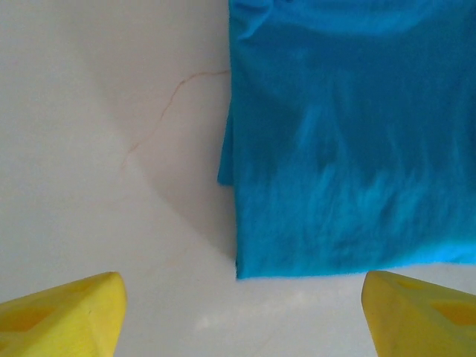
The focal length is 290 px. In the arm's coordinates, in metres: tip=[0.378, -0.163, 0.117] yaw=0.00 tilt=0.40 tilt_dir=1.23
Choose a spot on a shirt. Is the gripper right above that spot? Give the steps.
Shirt: at (349, 134)
Where the gripper would land: (222, 222)
Gap right in the picture ≈ 0.068 m
Gap up in the picture ≈ 0.053 m
Picture right, in the arm's axes = (cos(yaw), sin(yaw)) = (cos(0.00), sin(0.00)) = (1.000, 0.000)
Picture up, in the arm's axes = (-sin(yaw), cos(yaw)) = (0.000, 1.000)
Move = gap right × picture right + gap up × picture up = 0.068 × (1.000, 0.000) + 0.053 × (0.000, 1.000) = (0.068, 0.053) m
New position = tip + move = (0.378, -0.163) + (0.068, 0.053) = (0.446, -0.110) m
Distance to move = √(0.068² + 0.053²) = 0.086 m
Lined up (within 0.02 m)? 0.086 ≥ 0.02, so no
